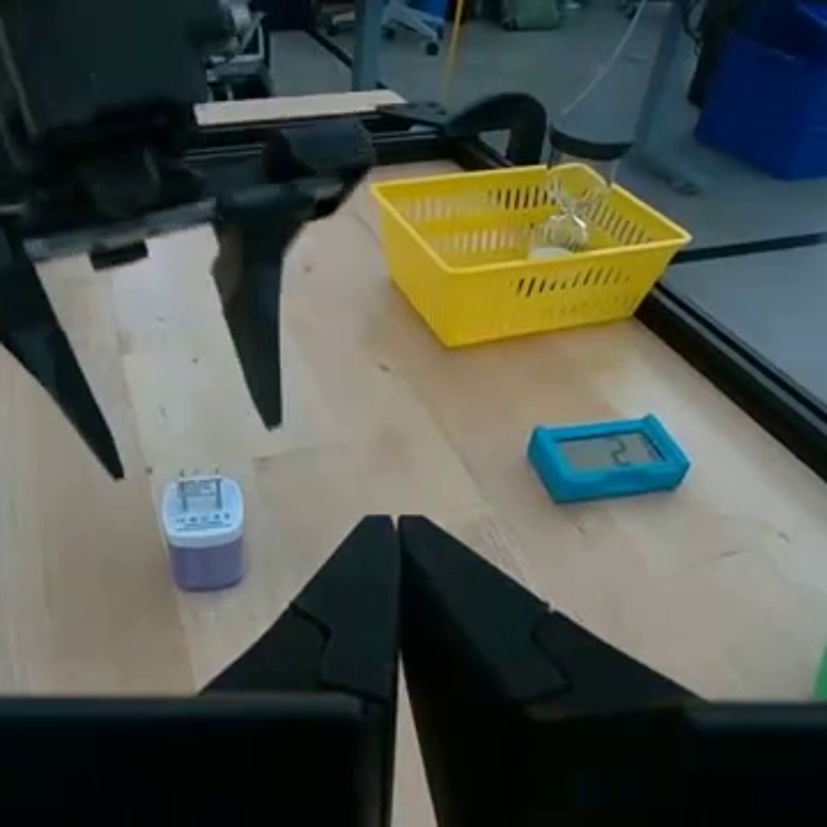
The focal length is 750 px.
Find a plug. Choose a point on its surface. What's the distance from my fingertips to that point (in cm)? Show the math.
Where the fingertips would meet: pixel (395, 544), depth: about 10.9 cm
Plug: pixel (203, 534), depth: about 26.8 cm
Forward = object depth - fingertip depth = 26.8 - 10.9 = 15.9 cm
Right of the fingertips: about -5.3 cm
Down from the fingertips: about 2.4 cm
Distance = sqrt(forward^2 + right^2 + down^2) = sqrt(15.9^2 + (-5.3)^2 + 2.4^2) = 16.9 cm
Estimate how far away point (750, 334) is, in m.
1.886
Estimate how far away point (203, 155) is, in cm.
57.6
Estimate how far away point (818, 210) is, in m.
2.452
